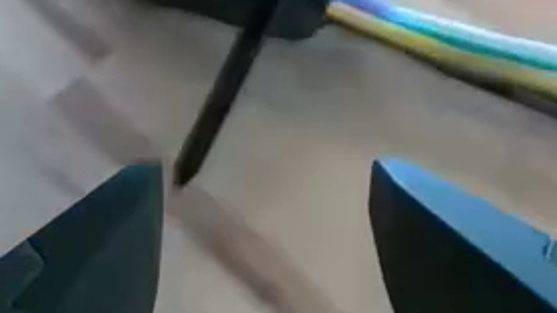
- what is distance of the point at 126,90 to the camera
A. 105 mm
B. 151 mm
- B
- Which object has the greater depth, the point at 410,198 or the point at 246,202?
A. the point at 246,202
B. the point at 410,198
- A
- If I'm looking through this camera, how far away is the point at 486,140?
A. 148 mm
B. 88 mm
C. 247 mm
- A
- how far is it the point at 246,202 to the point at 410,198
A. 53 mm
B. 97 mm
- A
